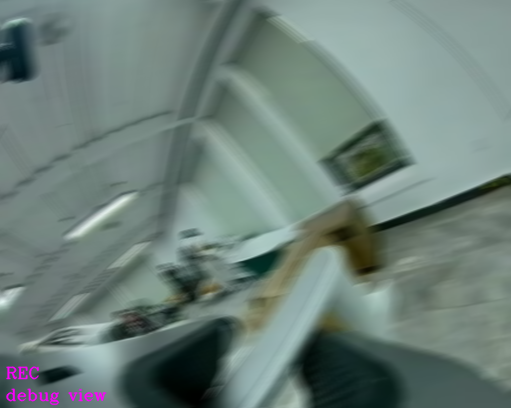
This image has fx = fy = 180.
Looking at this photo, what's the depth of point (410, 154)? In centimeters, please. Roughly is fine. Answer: about 119 centimeters
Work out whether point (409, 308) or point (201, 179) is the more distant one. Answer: point (201, 179)
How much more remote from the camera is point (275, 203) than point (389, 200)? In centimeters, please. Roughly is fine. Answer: about 101 centimeters
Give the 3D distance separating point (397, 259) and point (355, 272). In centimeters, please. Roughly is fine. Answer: about 47 centimeters
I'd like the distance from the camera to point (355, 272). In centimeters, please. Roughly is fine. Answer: about 104 centimeters
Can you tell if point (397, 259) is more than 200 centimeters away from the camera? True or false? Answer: false
